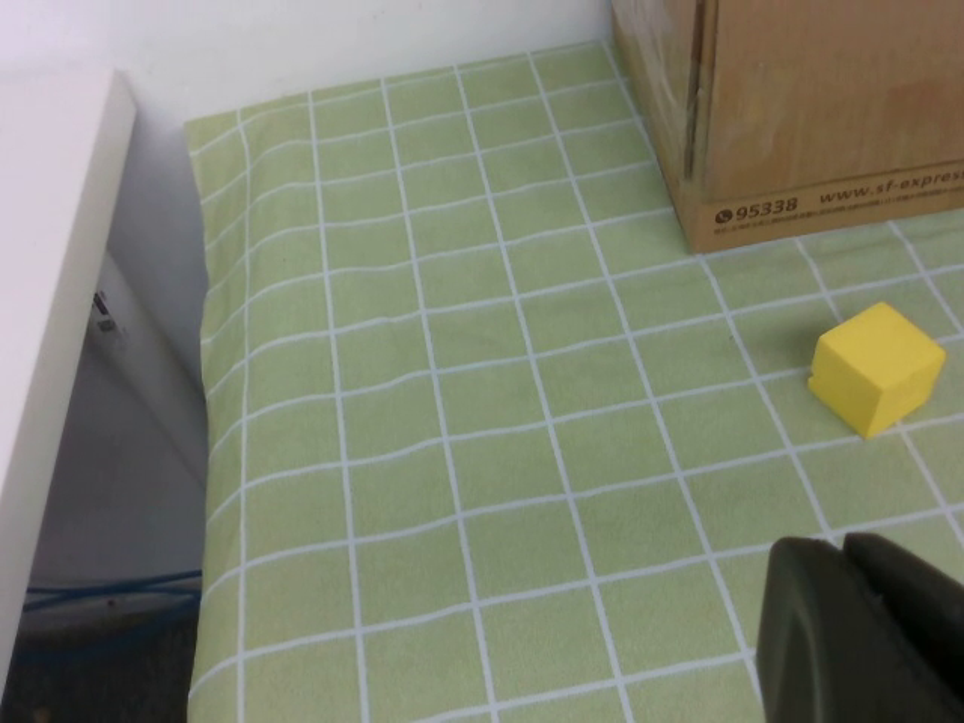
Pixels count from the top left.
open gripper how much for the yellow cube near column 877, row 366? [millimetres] Approximately 53 millimetres.
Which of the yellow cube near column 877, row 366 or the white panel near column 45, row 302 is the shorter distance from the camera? the yellow cube
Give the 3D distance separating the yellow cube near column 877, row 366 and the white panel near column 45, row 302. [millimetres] My estimate is 398 millimetres.
